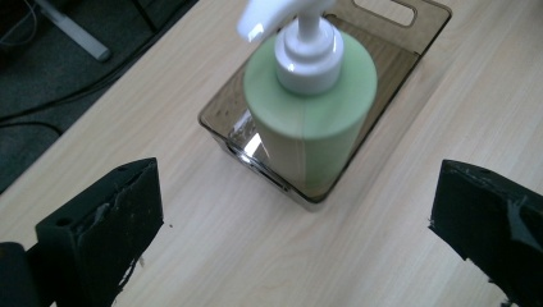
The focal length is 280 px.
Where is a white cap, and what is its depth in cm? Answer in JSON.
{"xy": [310, 41], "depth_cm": 13.6}
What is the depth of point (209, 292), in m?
0.305
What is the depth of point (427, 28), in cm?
32.9
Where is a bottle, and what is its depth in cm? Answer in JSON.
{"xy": [310, 77], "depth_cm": 14.6}
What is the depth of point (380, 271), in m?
0.291
